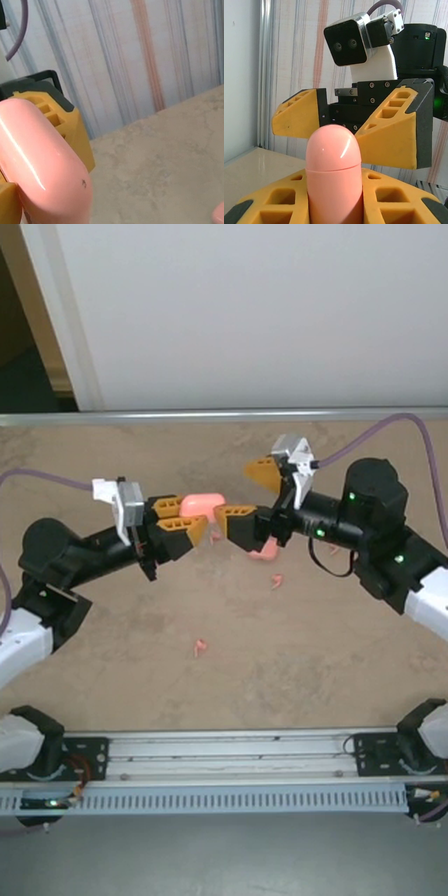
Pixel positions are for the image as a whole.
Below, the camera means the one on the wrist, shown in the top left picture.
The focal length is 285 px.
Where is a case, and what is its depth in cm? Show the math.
Location: (43, 175)
Edges: (17, 184), (77, 155)
Apparent size = √((77 − 17)² + (184 − 155)²) = 67 px
Physical size ≈ 2.1 cm
Distance = focal length × physical size ÷ apparent size = 285 × 2.1 ÷ 67 = 8.9 cm
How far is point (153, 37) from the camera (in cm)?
77.5
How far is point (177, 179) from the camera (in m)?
0.56
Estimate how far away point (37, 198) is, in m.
0.09
